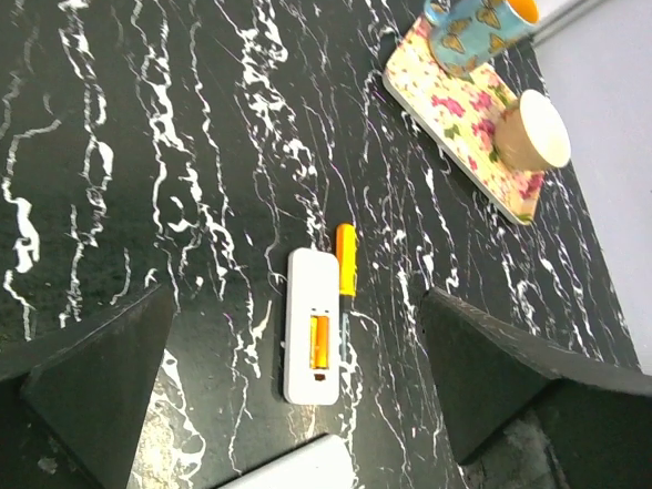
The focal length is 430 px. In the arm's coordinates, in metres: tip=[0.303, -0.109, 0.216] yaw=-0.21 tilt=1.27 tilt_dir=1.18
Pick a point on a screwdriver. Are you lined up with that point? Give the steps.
Screwdriver: pixel (345, 231)
Where the gripper would land if lowered vertically: (152, 347)
Offset right in the image: about 0.165 m
Offset up in the image: about 0.121 m
Image right, in the arm's axes = (cos(yaw), sin(yaw)) = (cos(-0.21), sin(-0.21)) = (0.978, -0.208)
Image up, in the arm's axes = (-sin(yaw), cos(yaw)) = (0.208, 0.978)
Move = offset right * image right + offset up * image up = 0.165 * (0.978, -0.208) + 0.121 * (0.208, 0.978) = (0.187, 0.084) m
Target = tip + move = (0.303, -0.109) + (0.187, 0.084) = (0.490, -0.025) m
Distance to move = sqrt(0.187^2 + 0.084^2) = 0.205 m
Lined up (within 0.02 m)? 0.205 >= 0.02, so no
